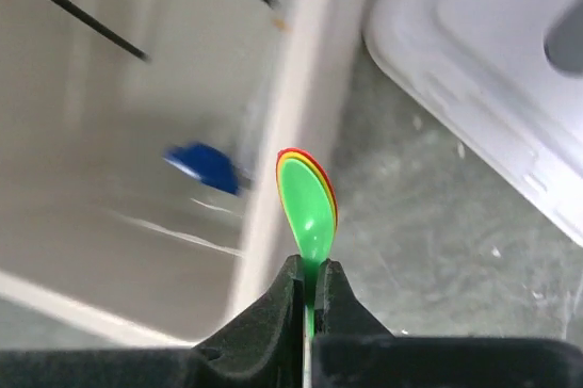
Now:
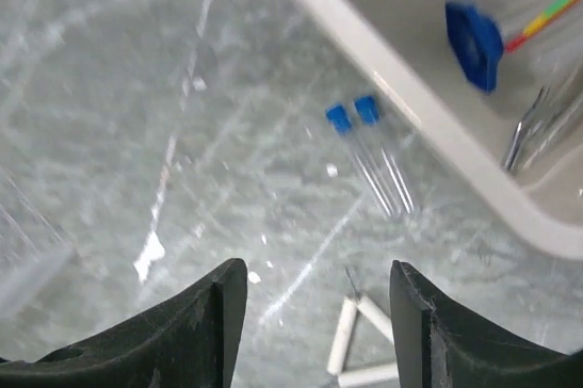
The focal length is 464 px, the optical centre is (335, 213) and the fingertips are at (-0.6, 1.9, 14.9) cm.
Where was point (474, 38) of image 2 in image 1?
[189, 168]
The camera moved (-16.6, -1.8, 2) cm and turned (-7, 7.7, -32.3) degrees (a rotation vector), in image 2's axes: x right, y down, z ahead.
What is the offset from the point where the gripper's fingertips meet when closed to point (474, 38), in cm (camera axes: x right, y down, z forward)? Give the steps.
Same point in image 1: (189, 168)
Lens distortion: small
With the camera's turn undone = (189, 168) rotated by (7, -7.7, 32.3) degrees = (183, 14)
Disparity in x = 183 - 474 = -291 px
Pixels from centre = 183 - 335 = -152 px
Depth = (focal length × move right - pixels from centre × move ahead) / disparity = (464 × (-16.6) - (-152) × 2) / (-291) = (-7702.4 - (-304)) / (-291) = -7398.4 / (-291) = 25.4 cm
Right of the camera = (x - centre x) × depth / focal length = (474 - 335) × 25.4 / 464 = 7.6 cm
Down from the camera = (y - centre y) × depth / focal length = (38 - 213) × 25.4 / 464 = -9.6 cm
From the fingertips = (right, down, depth) - fingertips = (7.6, -9.6, 25.4) - (-0.6, 1.9, 14.9) = (8.2, -11.5, 10.5) cm
Is that point where the fingertips would close? no
